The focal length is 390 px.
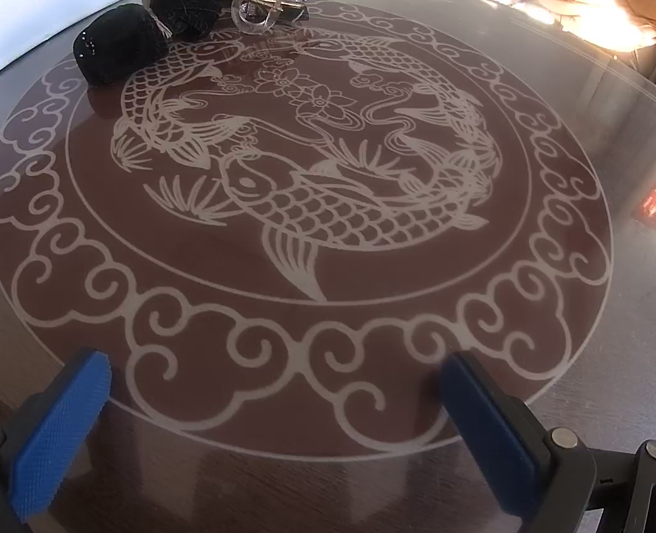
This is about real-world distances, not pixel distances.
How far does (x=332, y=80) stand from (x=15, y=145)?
18.7 centimetres

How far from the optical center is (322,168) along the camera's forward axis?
0.538ft

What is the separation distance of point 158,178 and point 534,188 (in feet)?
0.590

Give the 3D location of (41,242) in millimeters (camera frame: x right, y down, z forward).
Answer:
(-116, -8, 127)

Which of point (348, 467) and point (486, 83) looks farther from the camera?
point (486, 83)

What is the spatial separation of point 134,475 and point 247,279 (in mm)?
75

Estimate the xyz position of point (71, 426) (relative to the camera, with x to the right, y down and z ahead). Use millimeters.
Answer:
(-63, 42, 77)

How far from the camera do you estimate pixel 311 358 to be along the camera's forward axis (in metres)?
0.119

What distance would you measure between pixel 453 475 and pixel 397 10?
13.67 inches

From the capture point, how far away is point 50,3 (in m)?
0.202

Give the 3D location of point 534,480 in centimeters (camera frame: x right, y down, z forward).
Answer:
(4.4, 4.4, 6.3)

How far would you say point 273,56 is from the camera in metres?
0.215

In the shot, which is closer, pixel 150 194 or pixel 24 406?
pixel 24 406

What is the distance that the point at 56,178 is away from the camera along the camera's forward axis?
0.476 feet

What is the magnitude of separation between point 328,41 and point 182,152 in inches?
5.62

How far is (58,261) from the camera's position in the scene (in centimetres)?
12.4

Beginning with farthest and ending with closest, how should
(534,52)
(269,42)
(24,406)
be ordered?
(534,52) > (269,42) > (24,406)

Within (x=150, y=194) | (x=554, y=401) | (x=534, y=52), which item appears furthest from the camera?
(x=534, y=52)

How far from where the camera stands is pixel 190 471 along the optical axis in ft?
0.313

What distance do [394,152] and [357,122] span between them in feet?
0.086

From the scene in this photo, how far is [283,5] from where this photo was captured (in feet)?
0.763

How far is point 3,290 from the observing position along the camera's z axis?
11.3 centimetres

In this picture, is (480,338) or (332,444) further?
(480,338)
